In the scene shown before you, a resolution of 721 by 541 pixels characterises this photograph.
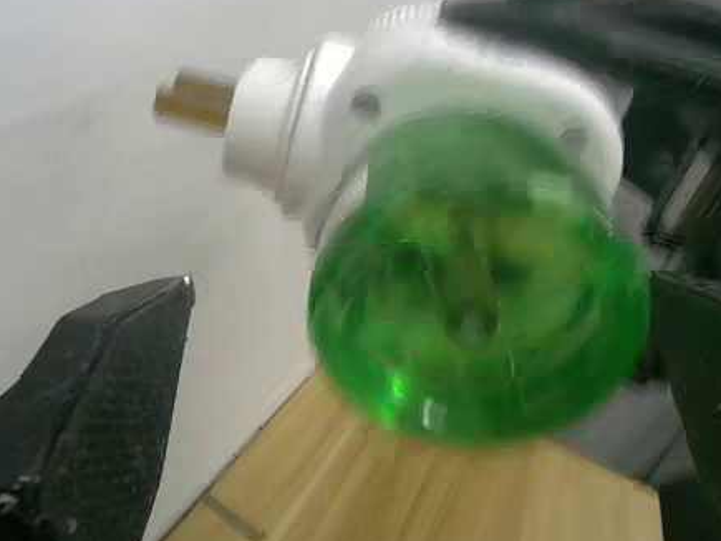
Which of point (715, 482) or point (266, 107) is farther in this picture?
point (266, 107)

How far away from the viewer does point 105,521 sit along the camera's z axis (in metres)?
0.069

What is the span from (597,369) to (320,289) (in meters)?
0.039

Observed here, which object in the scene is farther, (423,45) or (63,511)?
(423,45)

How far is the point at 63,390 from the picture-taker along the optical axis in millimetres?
66

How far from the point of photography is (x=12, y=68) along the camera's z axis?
0.450 ft

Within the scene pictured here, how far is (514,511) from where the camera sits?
1.511 feet

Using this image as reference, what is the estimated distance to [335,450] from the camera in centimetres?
46.4

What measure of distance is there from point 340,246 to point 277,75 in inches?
1.70

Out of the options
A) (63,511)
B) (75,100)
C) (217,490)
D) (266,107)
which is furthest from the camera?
(217,490)

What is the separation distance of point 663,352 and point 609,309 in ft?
0.036

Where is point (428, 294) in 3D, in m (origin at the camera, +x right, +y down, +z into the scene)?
(0.009, 0.003, 0.090)

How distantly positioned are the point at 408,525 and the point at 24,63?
36.2cm

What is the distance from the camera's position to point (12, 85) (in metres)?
0.139

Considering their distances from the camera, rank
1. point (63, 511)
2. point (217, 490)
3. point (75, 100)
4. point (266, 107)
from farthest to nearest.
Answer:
point (217, 490)
point (75, 100)
point (266, 107)
point (63, 511)

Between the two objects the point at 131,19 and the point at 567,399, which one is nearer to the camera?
the point at 567,399

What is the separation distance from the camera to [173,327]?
0.090 m

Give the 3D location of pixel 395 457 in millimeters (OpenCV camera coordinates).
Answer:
(24, 132, 474)

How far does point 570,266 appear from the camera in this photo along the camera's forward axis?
8.6 centimetres

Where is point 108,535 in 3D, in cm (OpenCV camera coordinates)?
(-2.6, 2.7, 6.9)

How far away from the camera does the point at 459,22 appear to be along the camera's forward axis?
112mm

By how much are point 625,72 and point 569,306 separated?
5.1cm

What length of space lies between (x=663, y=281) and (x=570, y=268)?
1.5 centimetres
